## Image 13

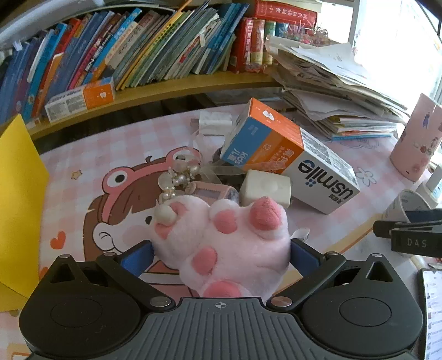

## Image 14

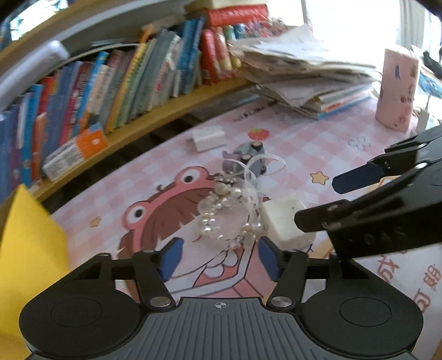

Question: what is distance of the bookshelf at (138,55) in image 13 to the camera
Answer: 329 mm

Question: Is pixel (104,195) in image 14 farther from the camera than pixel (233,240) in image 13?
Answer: yes

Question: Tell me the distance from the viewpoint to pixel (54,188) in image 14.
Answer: 314 mm

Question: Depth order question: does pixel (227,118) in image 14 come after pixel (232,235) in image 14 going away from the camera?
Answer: yes

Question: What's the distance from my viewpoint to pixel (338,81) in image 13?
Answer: 240 mm

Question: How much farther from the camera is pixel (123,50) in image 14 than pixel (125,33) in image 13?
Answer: 47 mm

